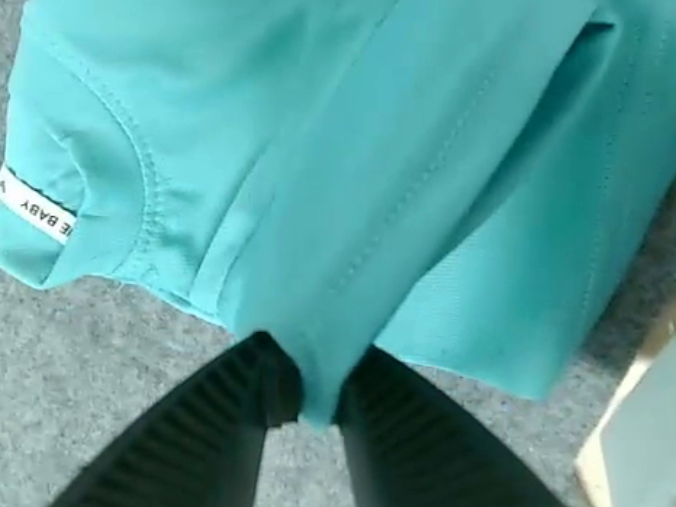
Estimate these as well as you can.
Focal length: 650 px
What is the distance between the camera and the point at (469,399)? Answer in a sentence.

Seen from the camera, the point at (469,399) lies at a depth of 21.9 centimeters.

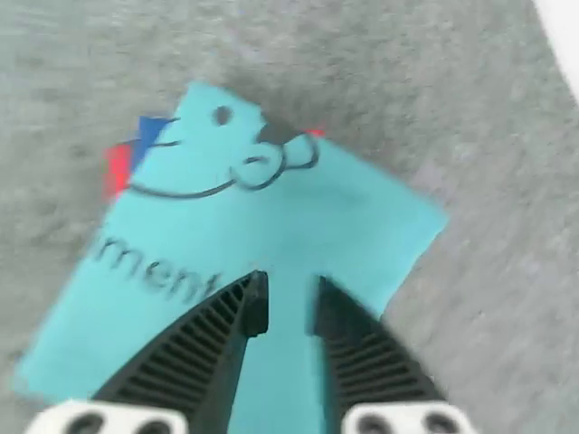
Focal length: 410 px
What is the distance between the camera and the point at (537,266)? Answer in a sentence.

Seen from the camera, the point at (537,266) lies at a depth of 32.1 centimeters.

